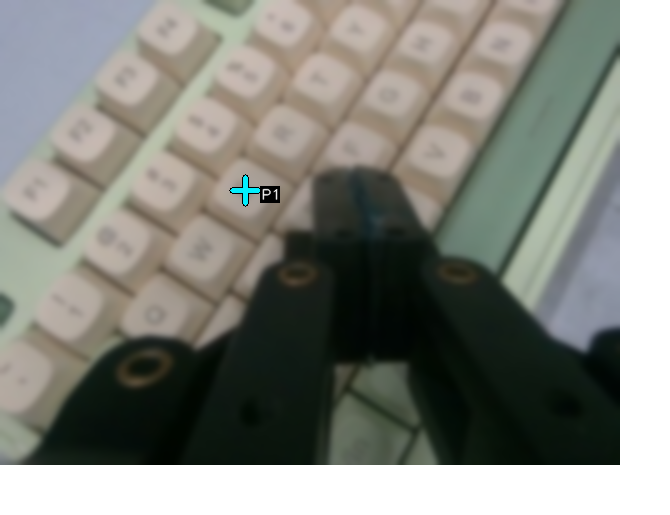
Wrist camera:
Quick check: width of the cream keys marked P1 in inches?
0.7in
